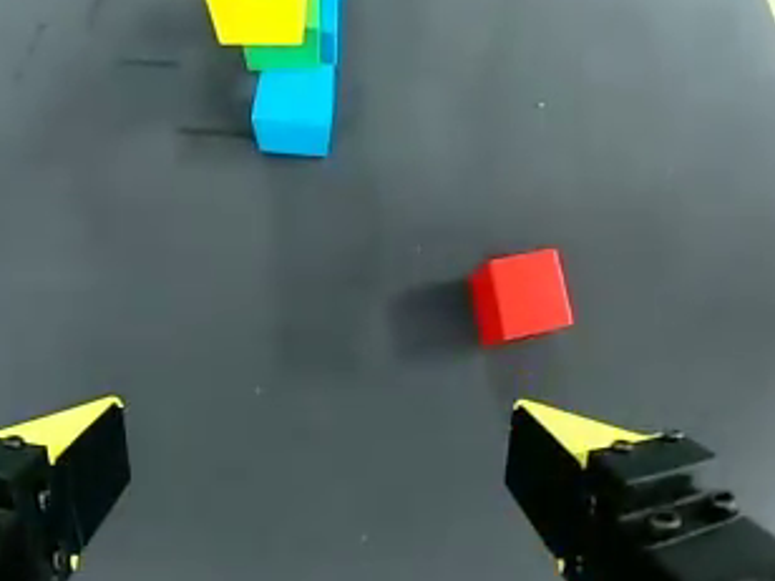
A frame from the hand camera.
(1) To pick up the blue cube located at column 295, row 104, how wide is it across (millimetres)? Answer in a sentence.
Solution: The width across the blue cube located at column 295, row 104 works out to 31 mm.
